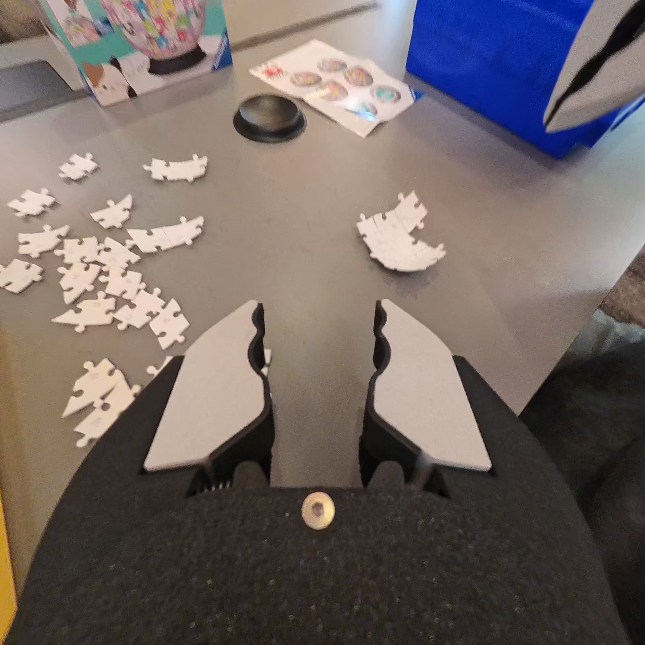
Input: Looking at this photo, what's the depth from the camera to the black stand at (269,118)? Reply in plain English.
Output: In camera coordinates, the black stand at (269,118) has a depth of 12.8 in.
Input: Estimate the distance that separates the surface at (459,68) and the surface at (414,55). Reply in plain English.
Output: Measured point to point, the surface at (459,68) and the surface at (414,55) are 3.1 in apart.
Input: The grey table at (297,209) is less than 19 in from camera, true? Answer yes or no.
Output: yes
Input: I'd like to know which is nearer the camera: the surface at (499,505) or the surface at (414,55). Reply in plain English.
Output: Looking at the surface at (499,505) and the surface at (414,55), what sits nearer the lens is the surface at (499,505).
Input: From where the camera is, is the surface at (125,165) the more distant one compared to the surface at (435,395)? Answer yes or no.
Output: yes
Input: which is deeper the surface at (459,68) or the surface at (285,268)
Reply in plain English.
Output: Between the surface at (459,68) and the surface at (285,268), the greater distance from the camera belongs to the surface at (459,68).
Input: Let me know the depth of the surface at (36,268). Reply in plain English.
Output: The range from the camera to the surface at (36,268) is 9.1 in.
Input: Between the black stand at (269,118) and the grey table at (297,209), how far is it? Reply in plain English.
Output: A string stretched from the grey table at (297,209) to the black stand at (269,118) would measure 5.5 in.
